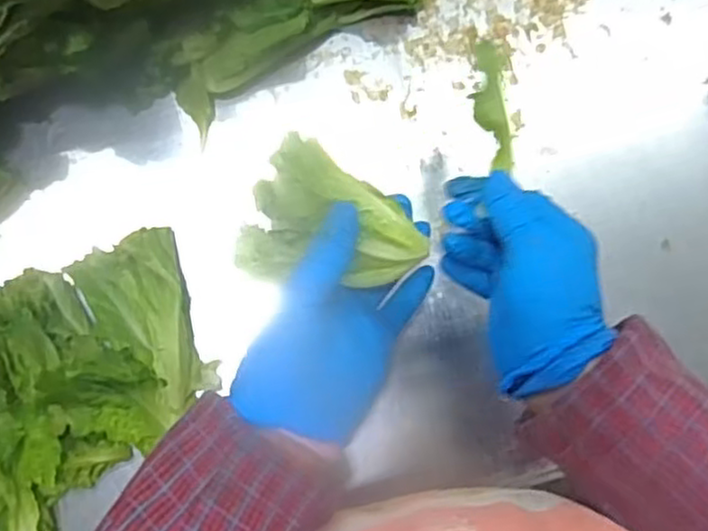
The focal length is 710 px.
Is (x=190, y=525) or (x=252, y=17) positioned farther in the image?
(x=252, y=17)

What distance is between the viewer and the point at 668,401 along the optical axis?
0.35 m

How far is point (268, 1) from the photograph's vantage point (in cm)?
51.9

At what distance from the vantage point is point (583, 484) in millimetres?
355

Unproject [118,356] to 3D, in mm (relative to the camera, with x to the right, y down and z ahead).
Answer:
(-172, 66, 514)

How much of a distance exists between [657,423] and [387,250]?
6.07 inches

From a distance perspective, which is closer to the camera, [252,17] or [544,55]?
[252,17]

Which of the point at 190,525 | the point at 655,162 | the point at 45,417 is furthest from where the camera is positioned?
the point at 655,162

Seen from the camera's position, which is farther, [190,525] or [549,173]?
[549,173]

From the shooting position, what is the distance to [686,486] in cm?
33.3

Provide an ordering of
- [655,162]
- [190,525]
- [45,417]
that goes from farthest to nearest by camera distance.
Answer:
1. [655,162]
2. [45,417]
3. [190,525]

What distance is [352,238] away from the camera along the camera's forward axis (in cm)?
38.2

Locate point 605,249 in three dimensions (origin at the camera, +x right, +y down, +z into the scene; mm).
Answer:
(202, -14, 581)

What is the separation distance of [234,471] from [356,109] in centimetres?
33.3

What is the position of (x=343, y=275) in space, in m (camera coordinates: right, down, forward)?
(-0.006, 0.005, 0.388)

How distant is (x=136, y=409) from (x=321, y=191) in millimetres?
244

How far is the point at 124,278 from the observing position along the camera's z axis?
20.95 inches

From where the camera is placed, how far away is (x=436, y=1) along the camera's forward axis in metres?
0.59

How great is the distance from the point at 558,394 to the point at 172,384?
0.914ft

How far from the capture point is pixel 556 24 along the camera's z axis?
59.2cm

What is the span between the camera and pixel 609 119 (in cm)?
57.9

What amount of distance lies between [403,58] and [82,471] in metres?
0.41

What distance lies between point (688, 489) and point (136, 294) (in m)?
0.38
